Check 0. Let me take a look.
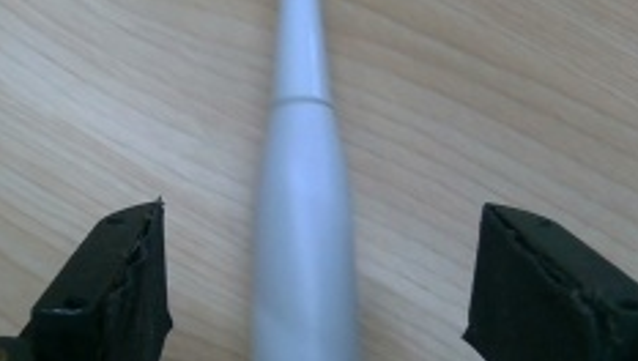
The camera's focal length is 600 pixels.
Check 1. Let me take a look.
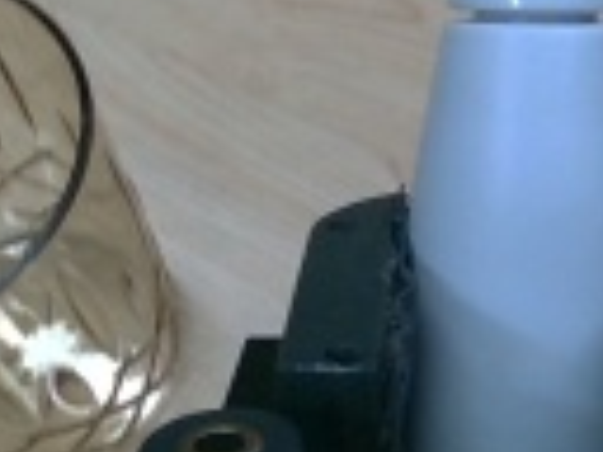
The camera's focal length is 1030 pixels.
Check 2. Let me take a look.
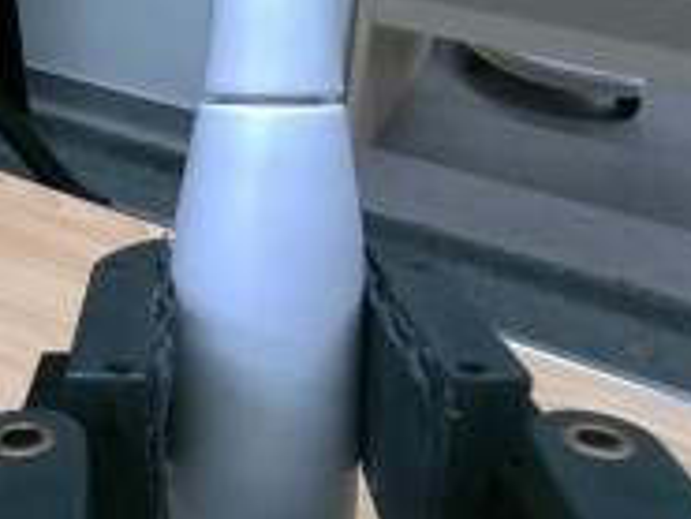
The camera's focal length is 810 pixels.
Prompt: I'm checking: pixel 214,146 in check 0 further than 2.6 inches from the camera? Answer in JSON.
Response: {"estimate": true}

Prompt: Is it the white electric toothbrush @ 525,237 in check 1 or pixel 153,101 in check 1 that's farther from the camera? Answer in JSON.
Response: {"estimate": "pixel 153,101 in check 1"}

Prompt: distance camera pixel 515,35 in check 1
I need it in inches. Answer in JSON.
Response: {"estimate_in": 3.3}

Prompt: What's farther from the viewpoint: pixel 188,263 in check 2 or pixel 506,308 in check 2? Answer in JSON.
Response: {"estimate": "pixel 506,308 in check 2"}

